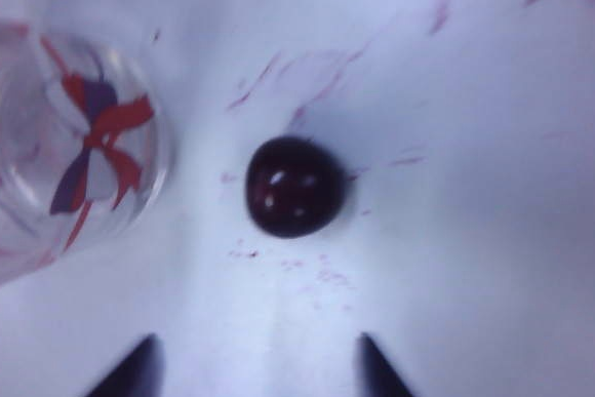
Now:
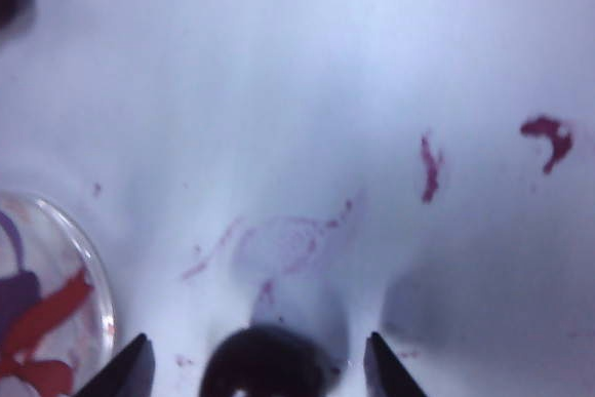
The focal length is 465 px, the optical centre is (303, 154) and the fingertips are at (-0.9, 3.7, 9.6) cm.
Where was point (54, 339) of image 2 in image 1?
[128, 139]
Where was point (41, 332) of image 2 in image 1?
[119, 129]
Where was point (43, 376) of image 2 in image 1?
[121, 163]
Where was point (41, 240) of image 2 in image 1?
[114, 69]
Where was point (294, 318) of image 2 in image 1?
[321, 137]
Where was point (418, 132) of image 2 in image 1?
out of view
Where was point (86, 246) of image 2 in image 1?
[147, 84]
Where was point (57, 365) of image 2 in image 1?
[130, 161]
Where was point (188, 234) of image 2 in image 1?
[234, 71]
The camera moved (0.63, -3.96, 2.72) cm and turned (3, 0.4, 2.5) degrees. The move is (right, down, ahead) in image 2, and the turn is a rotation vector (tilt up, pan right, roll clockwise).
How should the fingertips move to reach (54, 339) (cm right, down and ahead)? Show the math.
Match in image 1: (128, 139)
Lens distortion: small
Corrected for the turn = (128, 139) rotated by (-3, -0.4, -2.5) degrees = (124, 171)
Shift in y = 171 - 339 = -168 px
Pixels from centre = 171 - 154 = 17 px
Depth = (focal length · move down - pixels from centre · move ahead) / shift = (465 · (-3.96) - 17 · 2.72) / (-168) = (-1841.4 - 46.24) / (-168) = -1887.64 / (-168) = 11.2 cm
Right of the camera = (x - centre x) · depth / focal length = (54 - 303) · 11.2 / 465 = -6.0 cm
Down from the camera = (y - centre y) · depth / focal length = (339 - 154) · 11.2 / 465 = 4.5 cm
From the fingertips = (right, down, depth) - fingertips = (-6.0, 4.5, 11.2) - (-0.9, 3.7, 9.6) = (-5.1, 0.8, 1.6) cm
Would the fingertips close on that exact spot? no
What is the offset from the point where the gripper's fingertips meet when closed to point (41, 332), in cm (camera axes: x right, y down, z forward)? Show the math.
Match in image 1: (119, 129)
Lens distortion: small
Corrected for the turn = (119, 129) rotated by (-3, -0.4, -2.5) degrees = (115, 161)
Shift in y = 161 - 332 = -171 px
Pixels from centre = 161 - 154 = 7 px
Depth = (focal length · move down - pixels from centre · move ahead) / shift = (465 · (-3.96) - 7 · 2.72) / (-171) = (-1841.4 - 19.04) / (-171) = -1860.44 / (-171) = 10.9 cm
Right of the camera = (x - centre x) · depth / focal length = (41 - 303) · 10.9 / 465 = -6.1 cm
Down from the camera = (y - centre y) · depth / focal length = (332 - 154) · 10.9 / 465 = 4.2 cm
From the fingertips = (right, down, depth) - fingertips = (-6.1, 4.2, 10.9) - (-0.9, 3.7, 9.6) = (-5.2, 0.5, 1.3) cm
Would the fingertips close on that exact spot? no
